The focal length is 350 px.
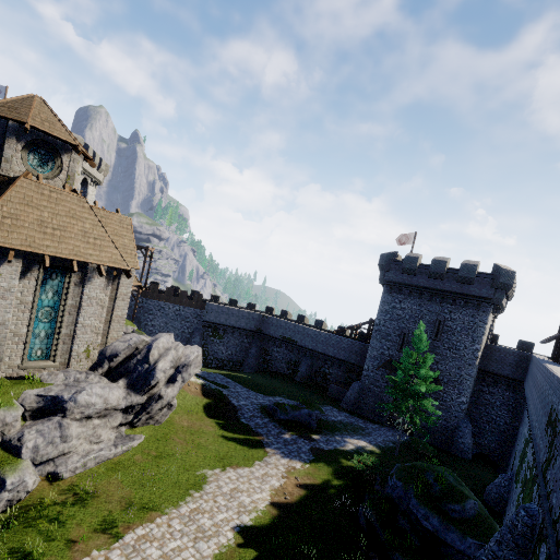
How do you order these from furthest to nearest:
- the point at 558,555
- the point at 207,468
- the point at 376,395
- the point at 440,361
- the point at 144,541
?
the point at 376,395, the point at 440,361, the point at 207,468, the point at 144,541, the point at 558,555

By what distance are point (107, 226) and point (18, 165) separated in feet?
18.0

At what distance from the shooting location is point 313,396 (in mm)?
37821

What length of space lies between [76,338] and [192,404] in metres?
10.8

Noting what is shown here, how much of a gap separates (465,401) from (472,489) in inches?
339

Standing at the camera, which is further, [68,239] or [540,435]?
[68,239]

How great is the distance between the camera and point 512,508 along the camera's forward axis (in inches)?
743

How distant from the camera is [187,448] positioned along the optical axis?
20.0 meters

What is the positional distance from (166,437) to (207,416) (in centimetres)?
529

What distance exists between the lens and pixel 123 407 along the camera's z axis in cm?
1741

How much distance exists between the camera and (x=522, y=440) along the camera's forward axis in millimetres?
24273

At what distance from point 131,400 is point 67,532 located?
21.3 ft

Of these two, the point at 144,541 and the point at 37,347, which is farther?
the point at 37,347

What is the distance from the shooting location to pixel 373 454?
85.7 feet

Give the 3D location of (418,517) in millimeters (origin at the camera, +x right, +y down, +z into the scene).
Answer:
(6402, 11079, 15634)

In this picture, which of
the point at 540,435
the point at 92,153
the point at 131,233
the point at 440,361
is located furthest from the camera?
the point at 92,153

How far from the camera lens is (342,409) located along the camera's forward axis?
3568 cm

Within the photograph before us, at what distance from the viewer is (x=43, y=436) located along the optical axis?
13681 millimetres

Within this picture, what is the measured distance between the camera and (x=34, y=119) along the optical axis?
1795 centimetres

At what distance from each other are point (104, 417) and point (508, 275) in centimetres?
3257

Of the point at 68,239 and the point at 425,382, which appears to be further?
the point at 425,382

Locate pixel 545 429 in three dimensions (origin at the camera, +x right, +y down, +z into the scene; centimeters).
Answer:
(823, 470, 1085)

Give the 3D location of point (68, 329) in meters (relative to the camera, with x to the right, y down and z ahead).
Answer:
(-10.74, 2.56, 17.15)
